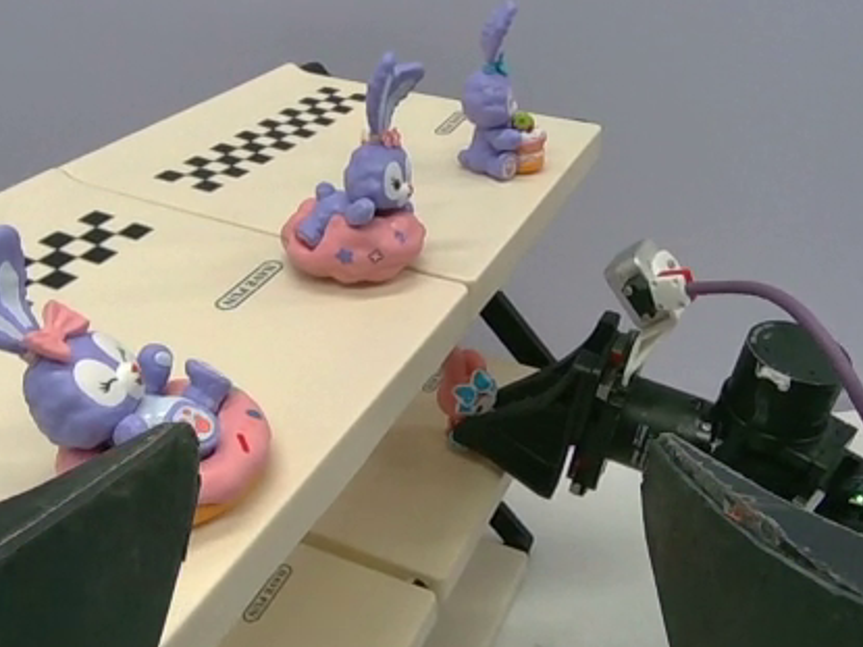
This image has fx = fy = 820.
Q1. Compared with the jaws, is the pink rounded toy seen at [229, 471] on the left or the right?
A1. Horizontally, the pink rounded toy seen at [229, 471] is offset from the gripper to the left.

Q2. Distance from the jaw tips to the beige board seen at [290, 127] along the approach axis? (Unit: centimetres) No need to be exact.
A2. Looking down the gripper's axis, the fingertips are behind the beige board seen at [290, 127] by 32 cm.

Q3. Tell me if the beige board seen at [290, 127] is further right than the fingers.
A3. no

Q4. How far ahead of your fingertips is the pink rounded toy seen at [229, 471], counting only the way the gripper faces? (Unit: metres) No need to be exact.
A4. Along the gripper's pointing direction, the pink rounded toy seen at [229, 471] lies ahead of the fingertips by 0.03 m.

